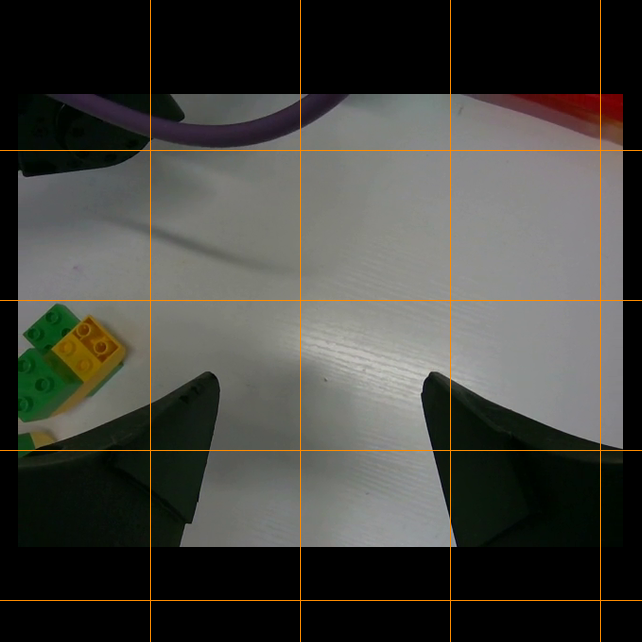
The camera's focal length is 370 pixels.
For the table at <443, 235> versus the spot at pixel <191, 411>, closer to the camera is the spot at pixel <191, 411>.
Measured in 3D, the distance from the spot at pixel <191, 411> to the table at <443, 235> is 0.24 m.
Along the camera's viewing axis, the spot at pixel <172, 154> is 0.28 m out.
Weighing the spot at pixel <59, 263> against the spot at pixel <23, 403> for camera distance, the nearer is the spot at pixel <23, 403>.
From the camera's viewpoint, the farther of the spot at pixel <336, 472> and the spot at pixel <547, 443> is the spot at pixel <336, 472>.
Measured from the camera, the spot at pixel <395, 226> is 0.29 m away.
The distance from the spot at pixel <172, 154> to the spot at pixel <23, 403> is 0.20 m.
